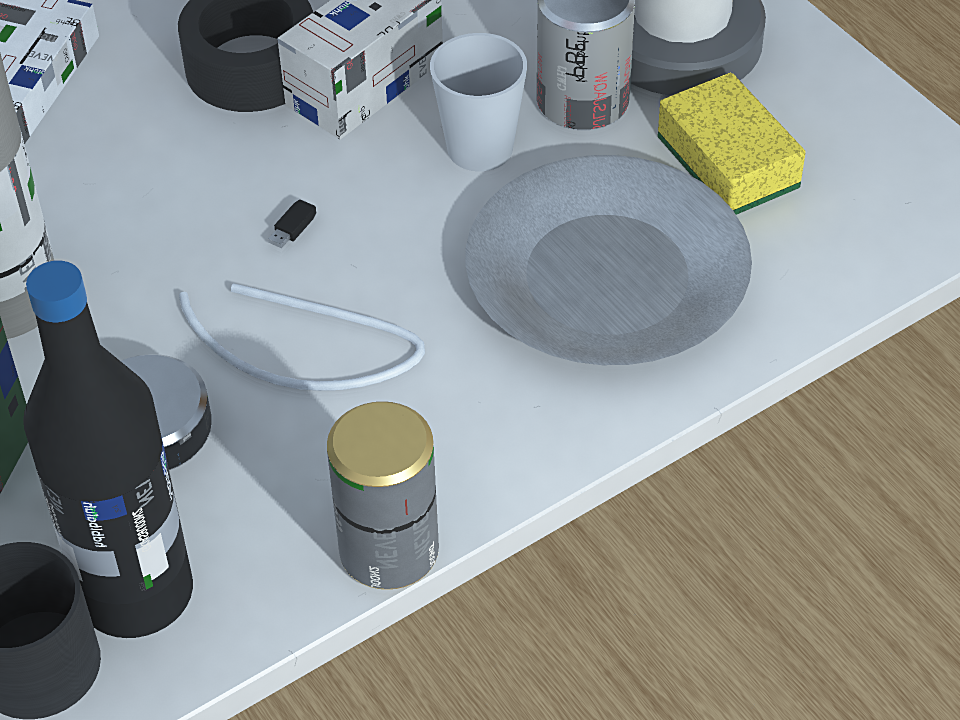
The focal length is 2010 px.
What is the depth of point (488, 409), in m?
1.411
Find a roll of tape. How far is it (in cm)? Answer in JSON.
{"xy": [233, 70], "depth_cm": 157.5}
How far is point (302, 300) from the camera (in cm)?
147.1
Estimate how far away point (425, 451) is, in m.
1.236
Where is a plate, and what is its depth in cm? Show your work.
Pixel: (608, 260)
Opposite edges: (466, 260), (751, 260)
Apparent span = 751 - 466 = 285 px
Physical span ≈ 20.8 cm
Depth = focal length · physical span / apparent span = 2010 · 20.8 / 285 = 146.7 cm
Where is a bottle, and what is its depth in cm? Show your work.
Pixel: (103, 467)
Opposite edges: (34, 462), (160, 434)
Apparent span = √((160 - 34)² + (462 - 434)²) = 129 px
Physical span ≈ 7.5 cm
Depth = focal length · physical span / apparent span = 2010 · 7.5 / 129 = 116.9 cm
